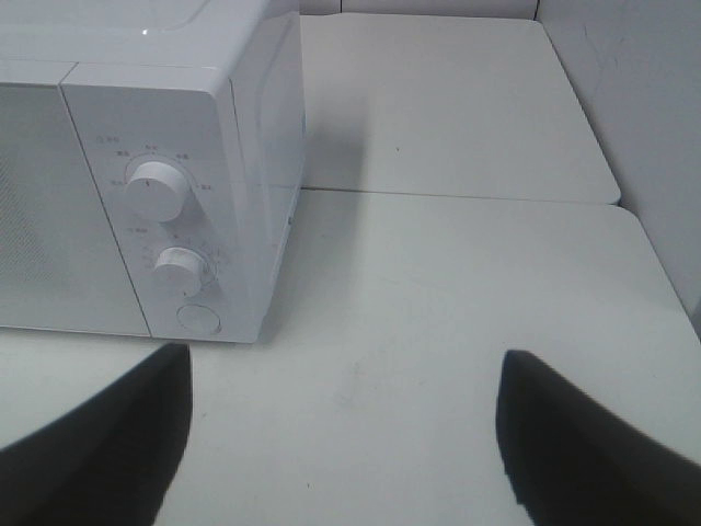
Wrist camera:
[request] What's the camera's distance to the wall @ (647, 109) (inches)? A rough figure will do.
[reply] About 24 in.
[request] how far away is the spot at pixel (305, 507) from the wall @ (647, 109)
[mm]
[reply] About 539 mm.
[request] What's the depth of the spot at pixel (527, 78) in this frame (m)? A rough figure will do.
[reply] About 0.84 m.
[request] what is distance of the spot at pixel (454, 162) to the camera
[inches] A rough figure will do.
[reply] About 27 in.
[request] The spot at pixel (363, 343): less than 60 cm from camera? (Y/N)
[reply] Y.
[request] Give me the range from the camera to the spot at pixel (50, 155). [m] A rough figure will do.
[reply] About 0.35 m.
